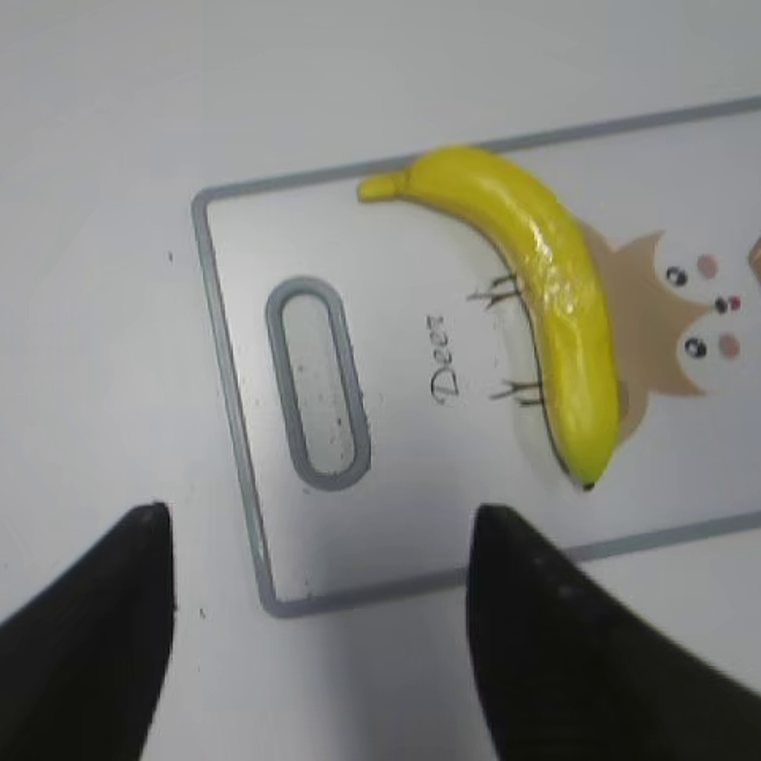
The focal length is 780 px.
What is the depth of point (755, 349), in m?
0.39
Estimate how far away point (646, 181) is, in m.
0.40
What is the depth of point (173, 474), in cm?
39.6
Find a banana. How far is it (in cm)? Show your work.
Position in the image: (470, 183)
Endpoints: (426, 155), (619, 409)
Size in pixels = sqrt((619 - 426)**2 + (409 - 155)**2) = 319 px
Actual size ~ 15.2 cm
Distance = focal length * actual size / size in pixels = 780 * 15.2 / 319 = 37.2 cm
